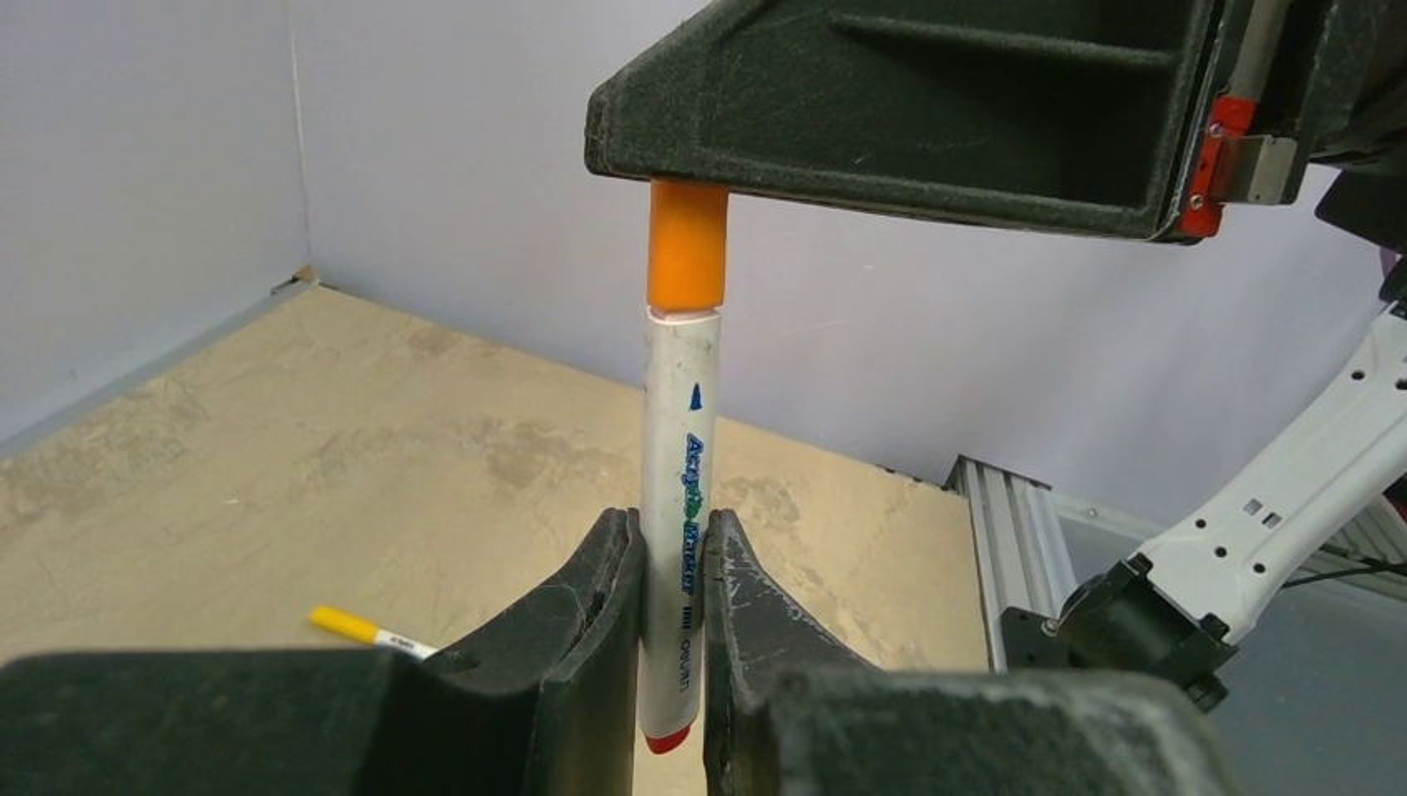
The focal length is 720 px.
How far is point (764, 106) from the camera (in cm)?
9.8
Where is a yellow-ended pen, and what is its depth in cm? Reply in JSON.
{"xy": [334, 621], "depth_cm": 43.3}
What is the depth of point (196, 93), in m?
0.582
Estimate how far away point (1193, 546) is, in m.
0.404
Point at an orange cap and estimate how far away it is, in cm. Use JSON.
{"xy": [686, 206], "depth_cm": 10.5}
